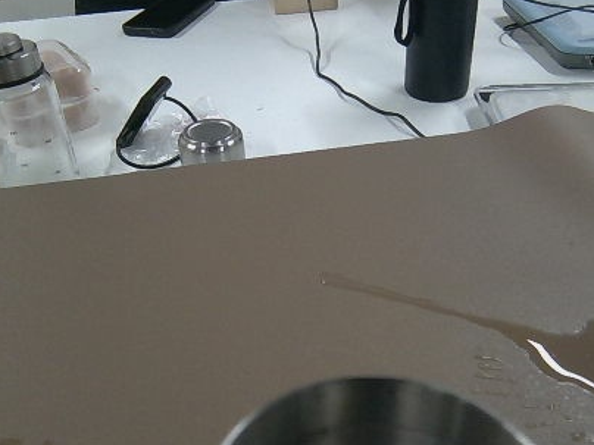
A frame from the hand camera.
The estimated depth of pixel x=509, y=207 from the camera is 15.5 inches.
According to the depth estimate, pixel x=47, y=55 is 28.5 inches from the camera.
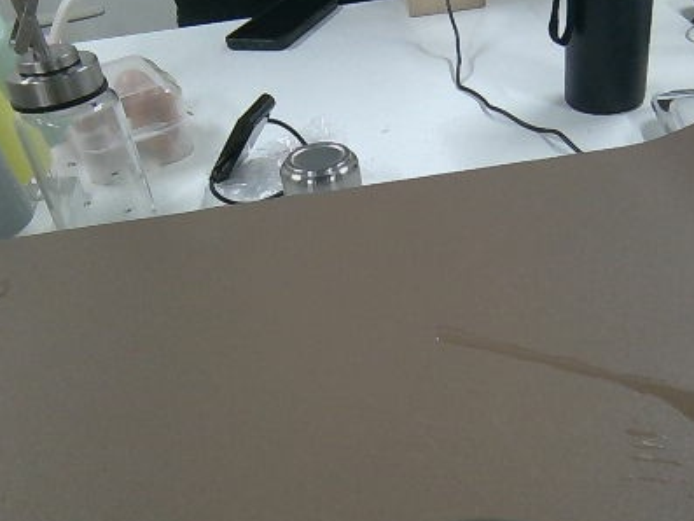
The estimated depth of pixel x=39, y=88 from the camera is 17.8 inches.
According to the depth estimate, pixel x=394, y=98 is 31.3 inches from the camera.
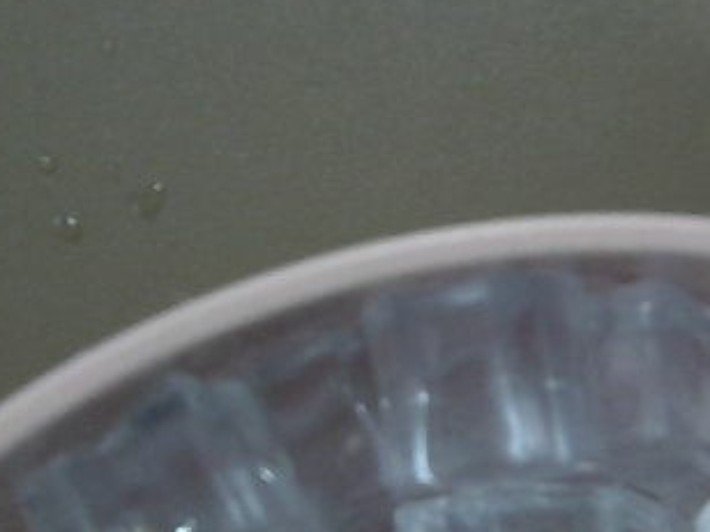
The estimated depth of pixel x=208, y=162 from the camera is 7.7 inches.
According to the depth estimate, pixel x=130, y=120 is 7.7 inches from the camera.
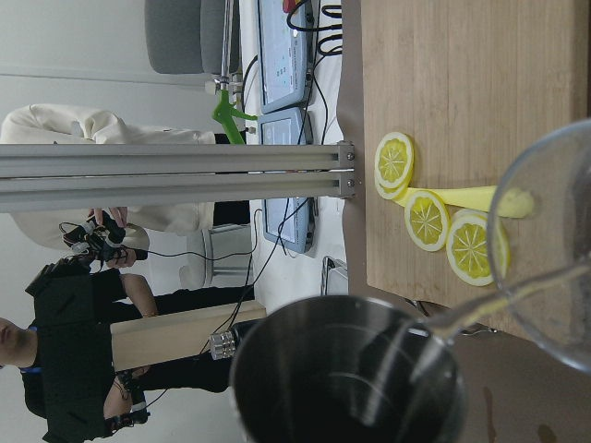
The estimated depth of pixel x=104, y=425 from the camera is 41.3 inches.
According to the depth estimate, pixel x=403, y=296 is 17.8 inches from the camera.
